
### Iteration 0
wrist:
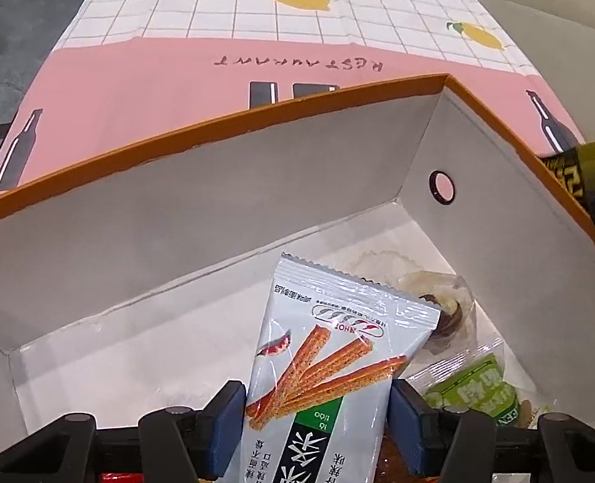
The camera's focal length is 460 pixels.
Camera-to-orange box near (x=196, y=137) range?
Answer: 0.194 m
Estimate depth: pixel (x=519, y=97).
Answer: 0.459 m
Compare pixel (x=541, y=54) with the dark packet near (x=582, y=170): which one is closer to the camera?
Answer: the dark packet near (x=582, y=170)
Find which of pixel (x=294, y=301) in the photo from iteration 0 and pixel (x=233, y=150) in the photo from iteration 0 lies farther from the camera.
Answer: pixel (x=233, y=150) in the photo from iteration 0
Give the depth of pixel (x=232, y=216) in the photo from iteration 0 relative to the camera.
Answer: 0.253 m

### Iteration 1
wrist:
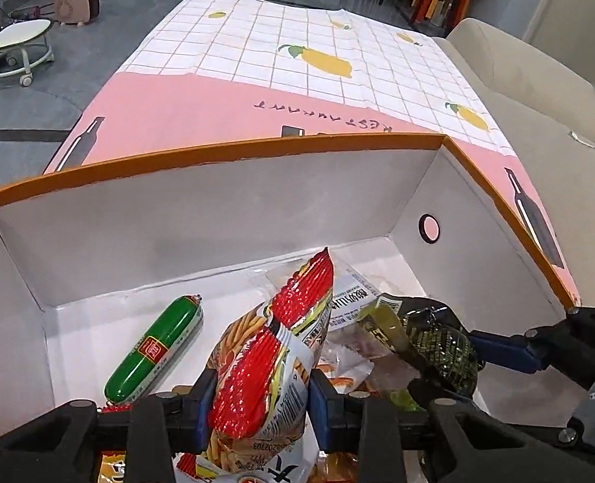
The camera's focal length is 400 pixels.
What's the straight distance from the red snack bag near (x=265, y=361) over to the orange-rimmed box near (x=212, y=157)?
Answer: 0.115 m
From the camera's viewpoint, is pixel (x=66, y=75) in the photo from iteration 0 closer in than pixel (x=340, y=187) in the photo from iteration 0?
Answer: nope
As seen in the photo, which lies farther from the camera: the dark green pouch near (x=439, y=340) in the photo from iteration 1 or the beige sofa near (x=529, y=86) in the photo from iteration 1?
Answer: the beige sofa
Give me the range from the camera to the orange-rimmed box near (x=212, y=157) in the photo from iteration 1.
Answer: 0.197 m
